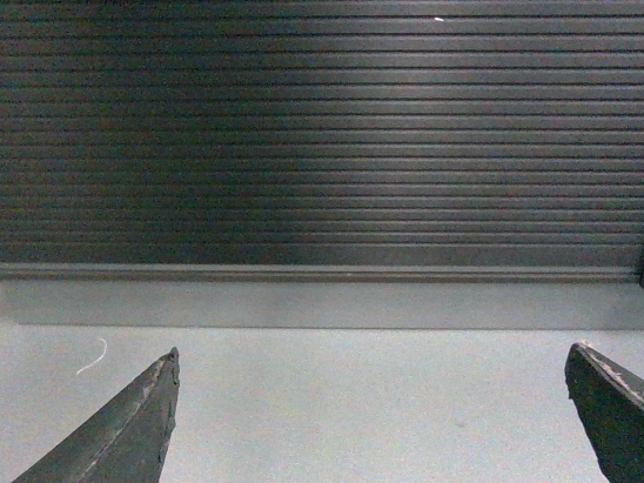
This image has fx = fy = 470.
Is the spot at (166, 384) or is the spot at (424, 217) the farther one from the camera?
spot at (424, 217)
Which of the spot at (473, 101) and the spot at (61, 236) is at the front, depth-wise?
spot at (473, 101)
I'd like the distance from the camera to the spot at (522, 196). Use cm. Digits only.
77.5
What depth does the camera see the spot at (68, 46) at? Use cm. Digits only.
68.7
